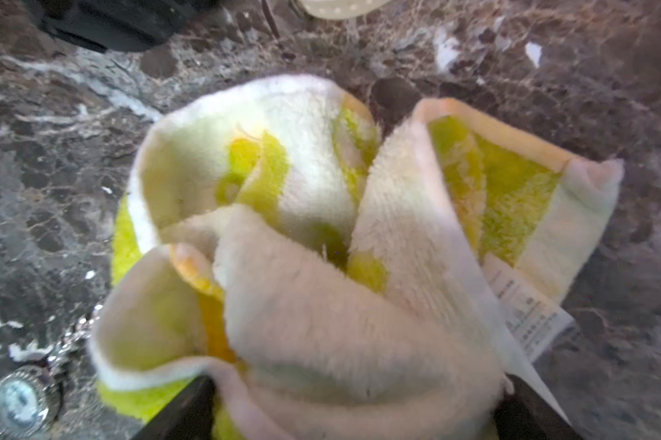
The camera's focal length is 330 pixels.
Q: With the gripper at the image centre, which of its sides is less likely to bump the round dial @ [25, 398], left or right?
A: right
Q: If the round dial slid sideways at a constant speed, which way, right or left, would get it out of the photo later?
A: right
